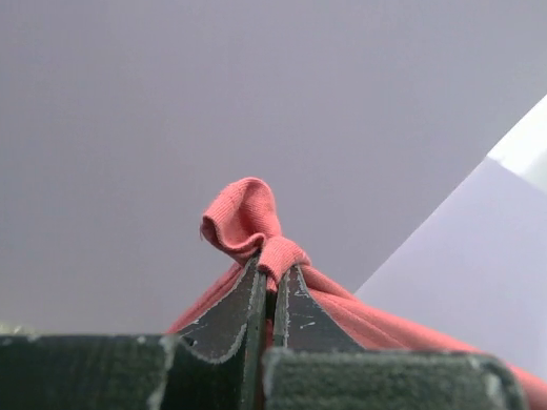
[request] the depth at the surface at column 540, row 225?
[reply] 88.2 cm.
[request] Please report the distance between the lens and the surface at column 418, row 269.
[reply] 103.3 cm.
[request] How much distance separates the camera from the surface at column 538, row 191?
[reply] 91.4 cm.
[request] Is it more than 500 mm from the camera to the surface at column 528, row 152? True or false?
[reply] True.
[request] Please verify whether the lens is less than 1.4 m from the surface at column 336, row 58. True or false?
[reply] True.
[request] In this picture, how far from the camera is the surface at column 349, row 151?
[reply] 83.4 cm.
